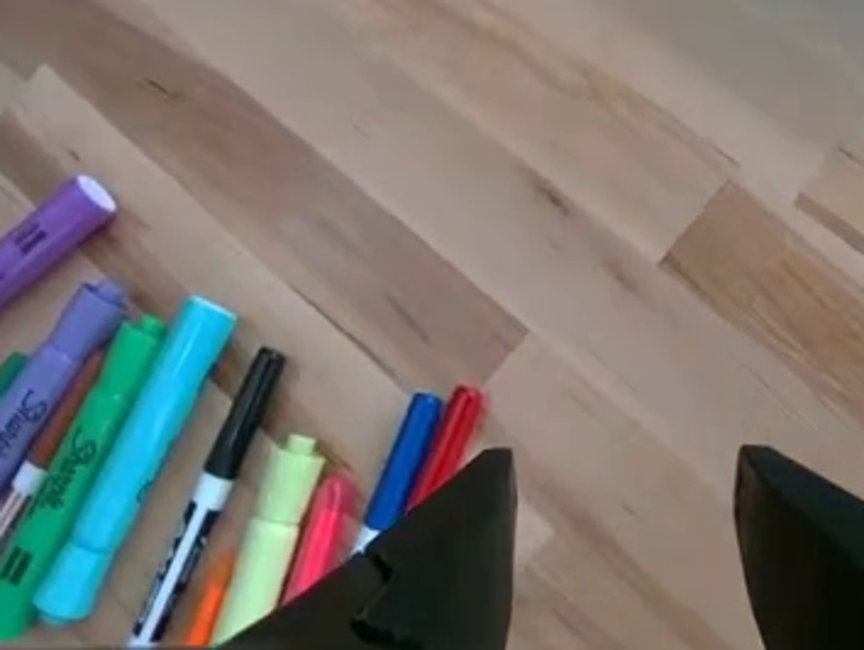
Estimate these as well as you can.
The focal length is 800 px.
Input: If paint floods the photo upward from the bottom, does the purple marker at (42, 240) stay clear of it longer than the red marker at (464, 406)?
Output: yes
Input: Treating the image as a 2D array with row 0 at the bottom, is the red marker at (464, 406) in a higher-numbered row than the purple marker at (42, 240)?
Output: no
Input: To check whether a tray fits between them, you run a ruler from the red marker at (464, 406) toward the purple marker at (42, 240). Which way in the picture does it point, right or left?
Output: left
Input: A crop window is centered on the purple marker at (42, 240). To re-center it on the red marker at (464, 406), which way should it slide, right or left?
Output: right
